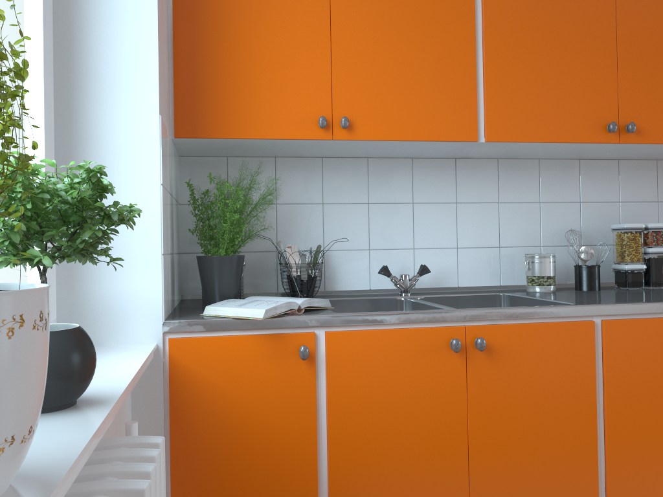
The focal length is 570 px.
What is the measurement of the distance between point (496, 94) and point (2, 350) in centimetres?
186

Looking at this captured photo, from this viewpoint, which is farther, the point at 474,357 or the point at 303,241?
the point at 303,241

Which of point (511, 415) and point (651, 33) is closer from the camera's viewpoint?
point (511, 415)

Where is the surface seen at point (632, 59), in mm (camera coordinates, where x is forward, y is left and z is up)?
(2109, -1171, 673)

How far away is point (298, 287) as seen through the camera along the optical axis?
6.99 feet

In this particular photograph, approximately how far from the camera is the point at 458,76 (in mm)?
2000

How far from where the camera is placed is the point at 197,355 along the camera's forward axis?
5.05 feet

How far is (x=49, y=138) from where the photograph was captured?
136 centimetres

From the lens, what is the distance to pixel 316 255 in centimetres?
220

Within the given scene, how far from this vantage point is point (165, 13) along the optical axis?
5.78 feet

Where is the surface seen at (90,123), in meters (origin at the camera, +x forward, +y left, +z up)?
(1.50, 0.59, 0.31)

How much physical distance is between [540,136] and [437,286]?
0.71 m

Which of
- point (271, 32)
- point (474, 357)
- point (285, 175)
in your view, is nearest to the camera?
point (474, 357)

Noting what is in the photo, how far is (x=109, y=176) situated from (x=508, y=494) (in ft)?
4.73

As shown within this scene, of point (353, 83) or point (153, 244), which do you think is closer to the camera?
point (153, 244)

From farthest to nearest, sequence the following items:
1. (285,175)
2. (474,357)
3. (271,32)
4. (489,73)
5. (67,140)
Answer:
(285,175), (489,73), (271,32), (474,357), (67,140)

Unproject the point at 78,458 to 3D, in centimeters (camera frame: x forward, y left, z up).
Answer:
(69, 28, -26)

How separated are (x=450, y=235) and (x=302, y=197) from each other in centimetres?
64

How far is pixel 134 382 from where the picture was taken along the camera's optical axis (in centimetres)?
120

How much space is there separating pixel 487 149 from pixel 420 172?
11.2 inches

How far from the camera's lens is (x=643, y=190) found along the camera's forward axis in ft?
8.23

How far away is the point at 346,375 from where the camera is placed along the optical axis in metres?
1.60

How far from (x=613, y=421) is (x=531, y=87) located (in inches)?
45.0
